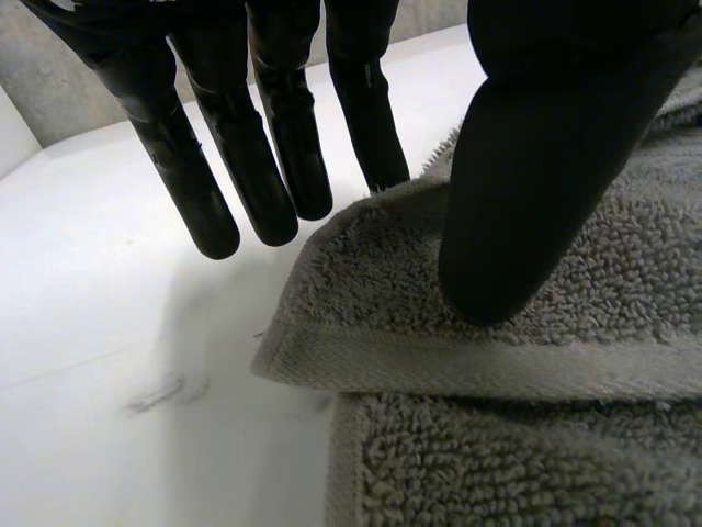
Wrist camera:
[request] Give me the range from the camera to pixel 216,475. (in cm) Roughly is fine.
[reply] 10
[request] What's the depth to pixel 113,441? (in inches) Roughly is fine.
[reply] 5
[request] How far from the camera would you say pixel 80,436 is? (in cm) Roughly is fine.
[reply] 13
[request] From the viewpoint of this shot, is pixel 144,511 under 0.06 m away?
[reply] No.
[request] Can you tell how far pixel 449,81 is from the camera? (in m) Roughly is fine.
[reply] 0.38
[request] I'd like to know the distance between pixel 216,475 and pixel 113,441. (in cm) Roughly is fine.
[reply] 4
